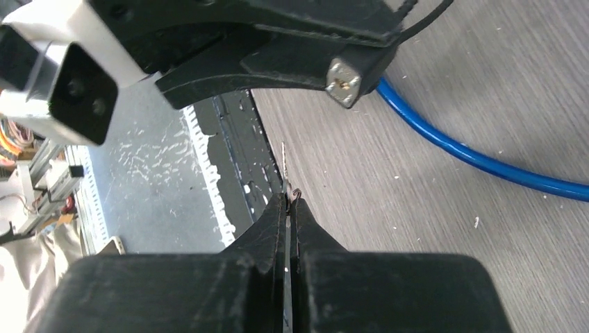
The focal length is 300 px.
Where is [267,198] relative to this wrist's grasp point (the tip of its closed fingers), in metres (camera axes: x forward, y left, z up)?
(0.231, 0.034, -0.022)

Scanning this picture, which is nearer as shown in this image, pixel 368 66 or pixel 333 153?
pixel 368 66

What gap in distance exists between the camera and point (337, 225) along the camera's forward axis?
1.075 ft

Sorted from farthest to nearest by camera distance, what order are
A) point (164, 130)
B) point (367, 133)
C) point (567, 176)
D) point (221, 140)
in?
point (164, 130)
point (221, 140)
point (367, 133)
point (567, 176)

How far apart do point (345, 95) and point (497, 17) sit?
18.7 centimetres

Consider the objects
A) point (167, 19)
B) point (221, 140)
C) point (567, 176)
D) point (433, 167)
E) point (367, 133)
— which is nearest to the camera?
point (167, 19)

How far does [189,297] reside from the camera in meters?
0.031

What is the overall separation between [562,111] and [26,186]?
1.079 metres

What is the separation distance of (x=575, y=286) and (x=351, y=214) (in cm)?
18.2

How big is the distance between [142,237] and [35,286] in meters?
0.577

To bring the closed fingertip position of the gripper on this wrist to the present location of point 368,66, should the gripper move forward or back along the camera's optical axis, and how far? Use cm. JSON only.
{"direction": "back", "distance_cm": 2.3}

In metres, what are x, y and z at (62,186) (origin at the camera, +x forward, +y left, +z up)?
(0.691, 0.545, -0.045)

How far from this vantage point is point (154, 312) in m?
0.031

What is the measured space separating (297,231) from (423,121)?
21.2 centimetres

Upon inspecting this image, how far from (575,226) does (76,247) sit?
3.855ft

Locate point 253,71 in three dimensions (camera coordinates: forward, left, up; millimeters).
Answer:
(164, 23, 53)

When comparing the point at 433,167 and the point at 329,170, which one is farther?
the point at 329,170

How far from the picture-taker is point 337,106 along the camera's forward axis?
0.320 meters

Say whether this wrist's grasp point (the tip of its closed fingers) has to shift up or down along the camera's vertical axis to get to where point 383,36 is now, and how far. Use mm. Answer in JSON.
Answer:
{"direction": "up", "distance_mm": 70}

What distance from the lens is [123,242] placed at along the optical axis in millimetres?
581

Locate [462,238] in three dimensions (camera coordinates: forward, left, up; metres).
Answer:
(0.261, -0.145, -0.062)

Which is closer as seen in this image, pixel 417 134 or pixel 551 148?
pixel 551 148

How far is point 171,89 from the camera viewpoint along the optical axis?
16.5cm

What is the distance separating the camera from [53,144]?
2.379ft

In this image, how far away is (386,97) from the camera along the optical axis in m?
0.280

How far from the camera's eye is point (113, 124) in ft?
1.920

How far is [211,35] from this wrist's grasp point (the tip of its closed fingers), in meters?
0.101
